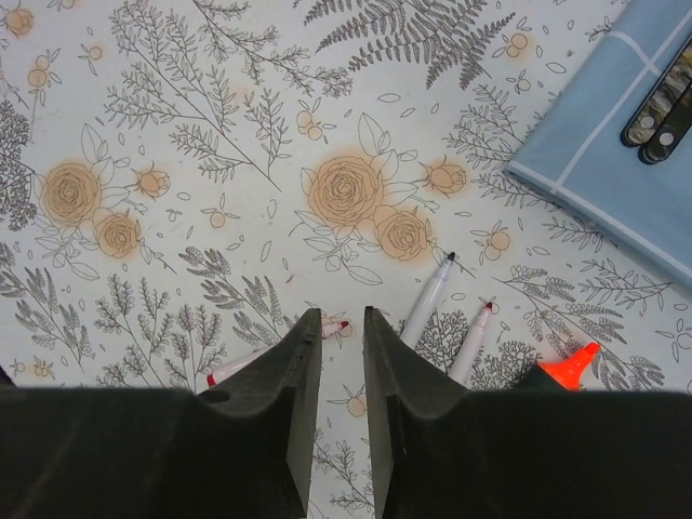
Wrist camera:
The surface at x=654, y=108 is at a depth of 20.9 centimeters.
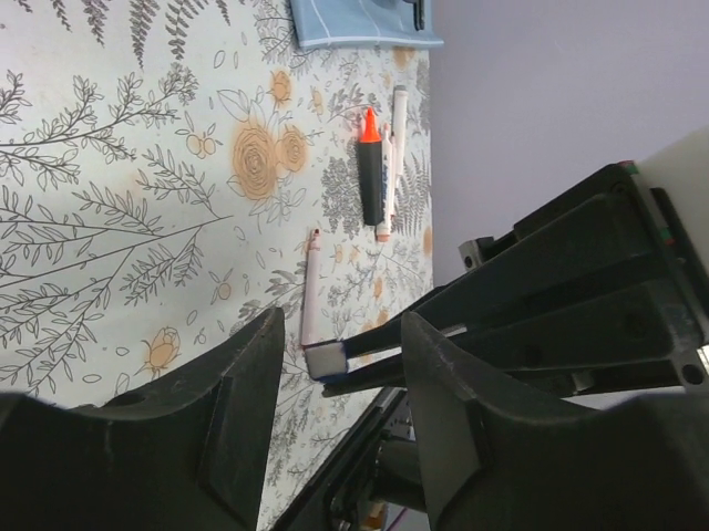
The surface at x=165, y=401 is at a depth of 7.4 centimeters.
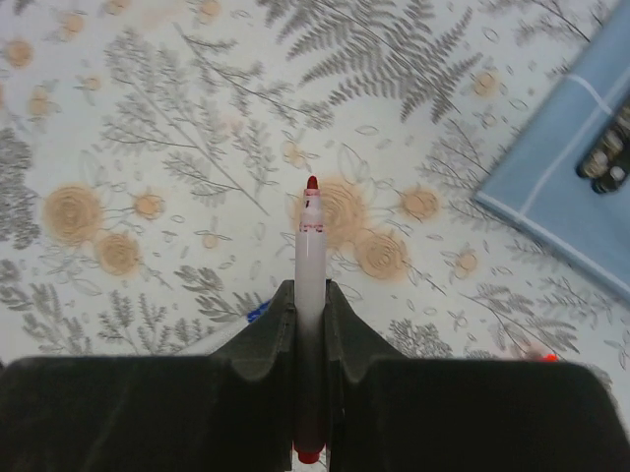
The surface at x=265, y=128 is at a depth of 24.2 centimeters.
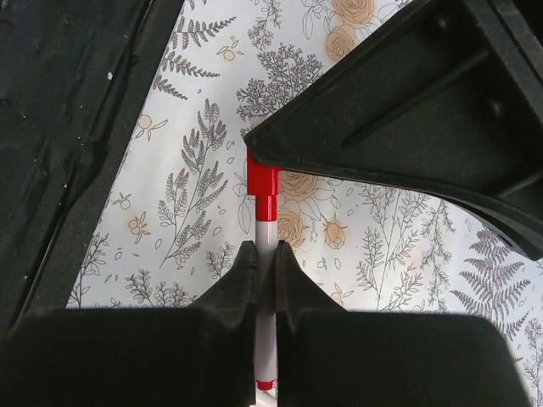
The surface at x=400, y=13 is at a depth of 9.8 centimeters.
